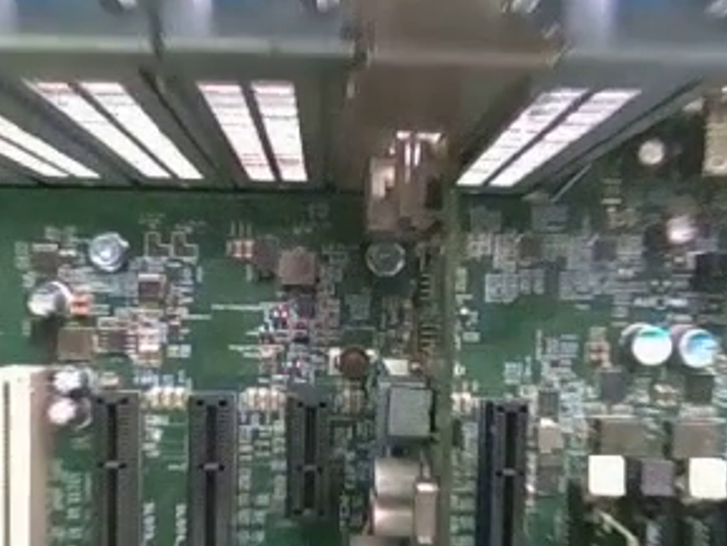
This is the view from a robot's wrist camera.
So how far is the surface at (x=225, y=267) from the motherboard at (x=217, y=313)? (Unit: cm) ~1.0 centimetres
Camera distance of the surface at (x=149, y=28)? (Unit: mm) ~104 millimetres
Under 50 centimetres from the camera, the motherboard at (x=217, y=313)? yep
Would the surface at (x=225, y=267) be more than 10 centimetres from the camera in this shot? yep
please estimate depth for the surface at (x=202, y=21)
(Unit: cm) ~10.4 centimetres
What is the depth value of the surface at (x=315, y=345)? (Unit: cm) ~21.1 centimetres
